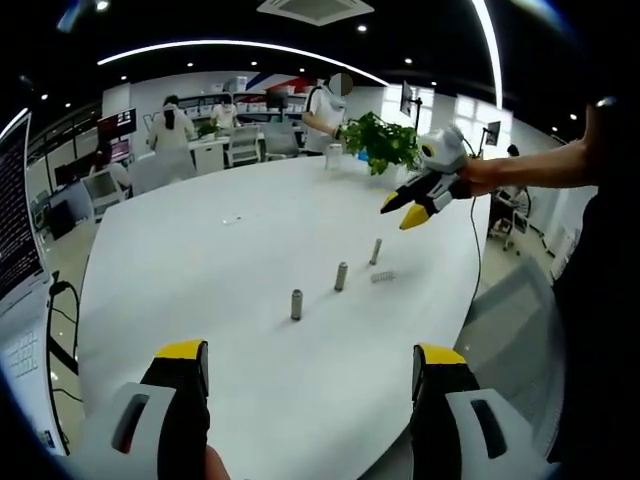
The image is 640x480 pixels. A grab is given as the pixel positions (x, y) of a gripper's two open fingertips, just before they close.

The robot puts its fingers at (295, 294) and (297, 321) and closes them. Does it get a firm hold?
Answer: Yes

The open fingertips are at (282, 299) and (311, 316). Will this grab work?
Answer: Yes

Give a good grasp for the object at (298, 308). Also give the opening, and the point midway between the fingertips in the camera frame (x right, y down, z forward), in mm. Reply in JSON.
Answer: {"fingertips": [[282, 307], [310, 306]], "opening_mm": 41, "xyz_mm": [-26, 83, 297]}

